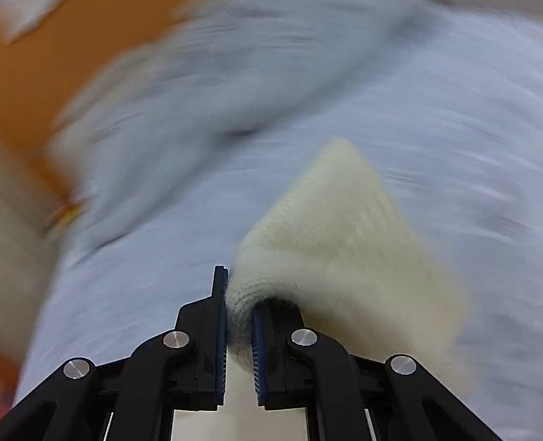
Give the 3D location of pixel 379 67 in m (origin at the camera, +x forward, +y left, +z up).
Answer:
(0.712, -0.280, 0.375)

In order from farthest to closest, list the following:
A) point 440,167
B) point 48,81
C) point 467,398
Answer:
point 48,81 → point 440,167 → point 467,398

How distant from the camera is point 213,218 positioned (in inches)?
25.74

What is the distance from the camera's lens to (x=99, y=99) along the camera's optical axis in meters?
1.481

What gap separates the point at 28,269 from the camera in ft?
4.873

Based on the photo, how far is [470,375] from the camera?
227 millimetres

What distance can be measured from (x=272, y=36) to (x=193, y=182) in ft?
1.911

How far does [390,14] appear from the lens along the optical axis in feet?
2.439

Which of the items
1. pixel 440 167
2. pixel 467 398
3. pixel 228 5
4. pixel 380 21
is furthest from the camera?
pixel 228 5

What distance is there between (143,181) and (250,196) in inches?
17.81

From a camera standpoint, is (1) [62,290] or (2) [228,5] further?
(2) [228,5]

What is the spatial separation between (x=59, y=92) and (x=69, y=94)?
74mm

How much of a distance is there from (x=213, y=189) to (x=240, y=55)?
694mm

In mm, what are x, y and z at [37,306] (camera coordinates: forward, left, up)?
(1420, 1291, -515)

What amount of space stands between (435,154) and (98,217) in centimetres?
95.1

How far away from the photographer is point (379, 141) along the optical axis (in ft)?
1.733

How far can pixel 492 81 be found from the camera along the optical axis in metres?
0.444

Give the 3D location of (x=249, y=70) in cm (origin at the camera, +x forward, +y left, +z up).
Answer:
(86.4, 5.6, 43.3)

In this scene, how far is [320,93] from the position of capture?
78.9 centimetres

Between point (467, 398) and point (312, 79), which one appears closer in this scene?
point (467, 398)

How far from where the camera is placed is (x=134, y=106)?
1.249 meters

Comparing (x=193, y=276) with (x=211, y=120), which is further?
(x=211, y=120)

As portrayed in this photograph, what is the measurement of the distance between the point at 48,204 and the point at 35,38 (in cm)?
117.0
